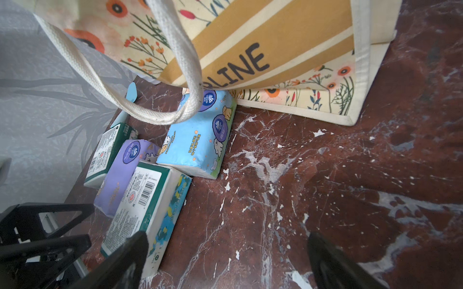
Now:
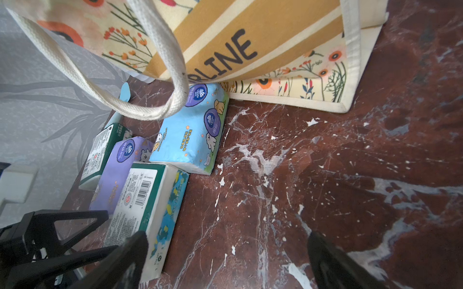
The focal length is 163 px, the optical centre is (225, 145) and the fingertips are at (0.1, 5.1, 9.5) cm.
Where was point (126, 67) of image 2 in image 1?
[142, 73]
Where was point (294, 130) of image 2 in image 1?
[301, 140]
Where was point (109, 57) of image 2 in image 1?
[127, 64]
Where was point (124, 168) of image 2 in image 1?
[128, 169]
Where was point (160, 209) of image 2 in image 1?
[161, 211]
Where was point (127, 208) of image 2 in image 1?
[130, 205]
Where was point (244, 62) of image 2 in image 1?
[256, 73]
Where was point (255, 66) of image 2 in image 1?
[266, 77]
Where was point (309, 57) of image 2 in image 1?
[319, 71]
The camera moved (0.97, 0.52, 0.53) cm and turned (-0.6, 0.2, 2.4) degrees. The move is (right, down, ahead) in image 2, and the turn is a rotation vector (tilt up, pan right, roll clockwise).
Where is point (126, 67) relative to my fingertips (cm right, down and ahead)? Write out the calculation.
Match in image 1: (142, 73)
Lens distortion: small
With the camera's turn undone = (142, 73) rotated by (0.6, -0.2, -2.4) degrees = (138, 74)
Disparity in x = 138 - 126 = 12 px
Pixels from centre = 138 - 225 = -87 px
Depth = (focal length * move right - pixels from centre * move ahead) / disparity = (163 * 0.97 - (-87) * 0.53) / 12 = (158.11 - (-46.11)) / 12 = 204.22 / 12 = 17.0 cm
Right of the camera: about -10.4 cm
Down from the camera: about -7.6 cm
From the fingertips = (right, down, depth) - fingertips = (-10.4, -7.6, 17.0) - (0.1, 5.1, 9.5) = (-10.5, -12.7, 7.5) cm
Between the fingers? no
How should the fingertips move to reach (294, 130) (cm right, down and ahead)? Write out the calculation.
Match in image 1: (301, 140)
Lens distortion: small
With the camera's turn undone = (301, 140) rotated by (0.6, -0.2, -2.4) degrees = (300, 135)
Disparity in x = 300 - 294 = 6 px, too small to triangulate
Depth: about 21.3 cm
Right of the camera: about 9.0 cm
Down from the camera: about -1.8 cm
From the fingertips = (right, down, depth) - fingertips = (9.0, -1.8, 21.3) - (0.1, 5.1, 9.5) = (8.9, -6.9, 11.8) cm
Between the fingers? no
